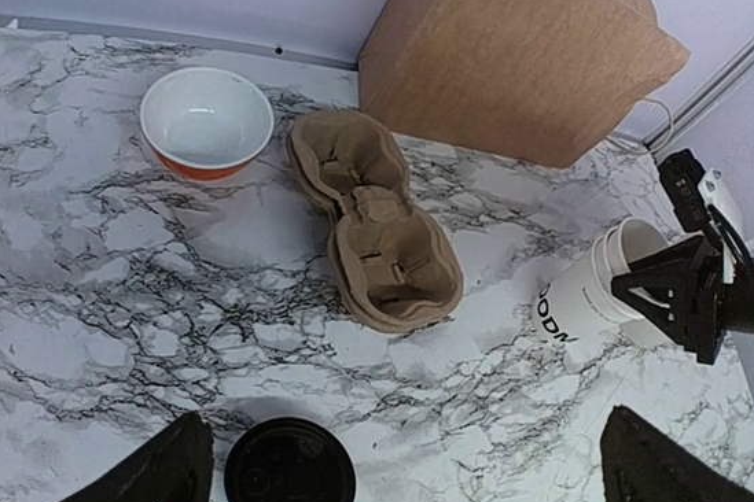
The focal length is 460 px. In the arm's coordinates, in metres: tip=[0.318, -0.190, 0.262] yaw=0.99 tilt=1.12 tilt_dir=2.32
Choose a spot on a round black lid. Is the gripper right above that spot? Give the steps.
Round black lid: at (287, 467)
Where the gripper would land: (254, 470)
Offset right in the image ≈ 0.024 m
Offset up in the image ≈ 0.006 m
Image right, in the arm's axes = (cos(yaw), sin(yaw)) = (cos(0.99), sin(0.99)) = (0.549, 0.836)
Image up, in the arm's axes = (-sin(yaw), cos(yaw)) = (-0.836, 0.549)
Move = offset right · image right + offset up · image up = 0.024 · (0.549, 0.836) + 0.006 · (-0.836, 0.549) = (0.008, 0.023) m
Target = tip + move = (0.318, -0.190) + (0.008, 0.023) = (0.326, -0.167) m
Distance to move = √(0.008² + 0.023²) = 0.024 m
Lined up (within 0.02 m)? 0.024 ≥ 0.02, so no
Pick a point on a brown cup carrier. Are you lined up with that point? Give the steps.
Brown cup carrier: at (390, 254)
Where the gripper would land: (254, 470)
Offset right in the image ≈ 0.100 m
Offset up in the image ≈ 0.196 m
Image right, in the arm's axes = (cos(yaw), sin(yaw)) = (cos(0.99), sin(0.99)) = (0.549, 0.836)
Image up, in the arm's axes = (-sin(yaw), cos(yaw)) = (-0.836, 0.549)
Move = offset right · image right + offset up · image up = 0.100 · (0.549, 0.836) + 0.196 · (-0.836, 0.549) = (-0.109, 0.191) m
Target = tip + move = (0.318, -0.190) + (-0.109, 0.191) = (0.209, 0.001) m
Distance to move = √((-0.109)² + 0.191²) = 0.220 m
Lined up (within 0.02 m)? 0.220 ≥ 0.02, so no
